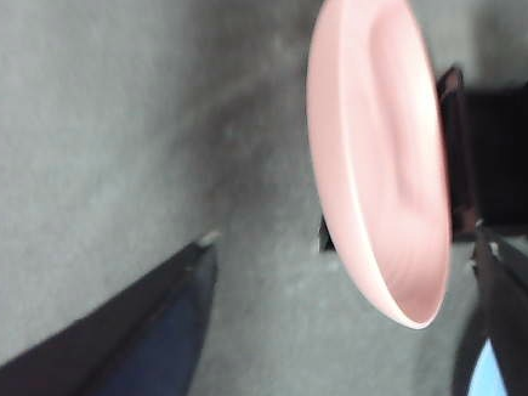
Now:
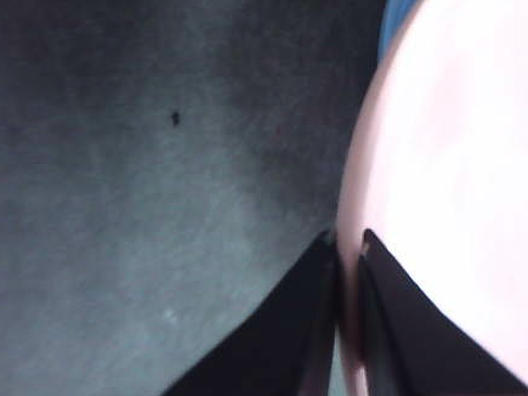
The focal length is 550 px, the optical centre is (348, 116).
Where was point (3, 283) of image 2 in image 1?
out of view
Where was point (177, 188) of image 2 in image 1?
out of view
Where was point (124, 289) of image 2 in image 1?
out of view
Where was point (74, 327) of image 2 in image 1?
out of view
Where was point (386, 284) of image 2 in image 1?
on the gripper
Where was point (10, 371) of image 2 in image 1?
out of view
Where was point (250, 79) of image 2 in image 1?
out of view
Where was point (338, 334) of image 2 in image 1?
on the gripper
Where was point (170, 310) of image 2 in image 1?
out of view
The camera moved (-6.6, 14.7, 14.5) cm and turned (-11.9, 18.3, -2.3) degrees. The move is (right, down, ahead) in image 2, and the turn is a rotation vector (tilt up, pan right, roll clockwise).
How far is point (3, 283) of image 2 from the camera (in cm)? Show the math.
In image 1: out of view, so can't triangulate
Depth by eye: about 18.3 cm
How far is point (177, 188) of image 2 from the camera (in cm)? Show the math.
In image 1: out of view, so can't triangulate
Depth by eye: about 21.5 cm
